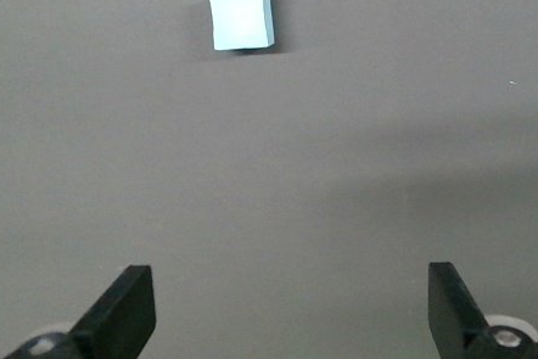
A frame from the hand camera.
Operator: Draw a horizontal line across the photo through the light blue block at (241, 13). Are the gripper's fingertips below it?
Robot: Yes.
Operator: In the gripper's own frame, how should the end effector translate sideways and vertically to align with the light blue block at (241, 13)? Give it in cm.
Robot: It's 7.7 centimetres left and 14.1 centimetres up in the gripper's frame.
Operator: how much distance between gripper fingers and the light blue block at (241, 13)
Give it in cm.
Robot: 38.9 centimetres in a straight line.
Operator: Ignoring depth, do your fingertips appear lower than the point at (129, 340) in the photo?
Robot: No.
